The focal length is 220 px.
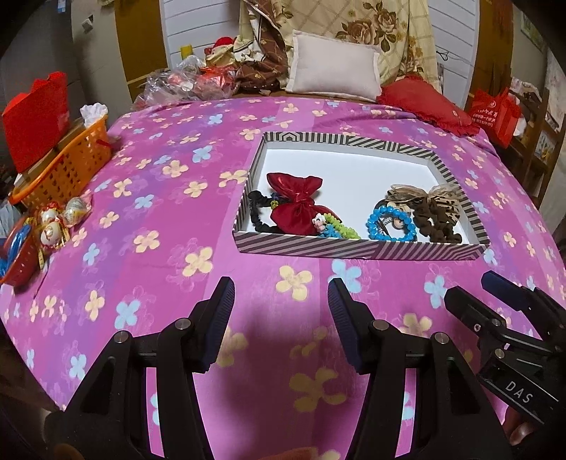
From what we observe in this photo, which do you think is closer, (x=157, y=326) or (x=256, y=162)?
(x=157, y=326)

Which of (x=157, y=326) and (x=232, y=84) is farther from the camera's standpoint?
(x=232, y=84)

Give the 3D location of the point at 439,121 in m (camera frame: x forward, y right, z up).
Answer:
(0.526, 0.549, 0.377)

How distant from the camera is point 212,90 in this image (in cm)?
67.8

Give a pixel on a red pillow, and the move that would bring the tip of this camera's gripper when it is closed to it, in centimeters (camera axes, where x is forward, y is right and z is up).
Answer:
(424, 102), offset (42.7, 52.4, 50.3)

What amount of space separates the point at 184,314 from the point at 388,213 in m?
0.273

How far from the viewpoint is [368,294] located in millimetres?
202

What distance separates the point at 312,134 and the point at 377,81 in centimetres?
71.8

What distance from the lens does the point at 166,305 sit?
0.197 metres

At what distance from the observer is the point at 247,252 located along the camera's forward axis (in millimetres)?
239

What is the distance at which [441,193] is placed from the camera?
9.82 inches

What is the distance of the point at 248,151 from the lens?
1.235 feet

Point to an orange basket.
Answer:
(70, 166)

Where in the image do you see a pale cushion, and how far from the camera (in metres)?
(333,67), 0.703 metres

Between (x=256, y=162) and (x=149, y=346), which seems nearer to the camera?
(x=149, y=346)

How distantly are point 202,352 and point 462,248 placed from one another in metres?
0.280

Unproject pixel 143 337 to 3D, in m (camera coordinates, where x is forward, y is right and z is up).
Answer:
(0.070, -0.057, -0.044)

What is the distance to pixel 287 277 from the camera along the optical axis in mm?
219

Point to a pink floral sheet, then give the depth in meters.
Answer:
(170, 219), 0.277 meters

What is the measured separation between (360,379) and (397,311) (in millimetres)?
79

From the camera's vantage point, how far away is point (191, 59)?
0.707 metres
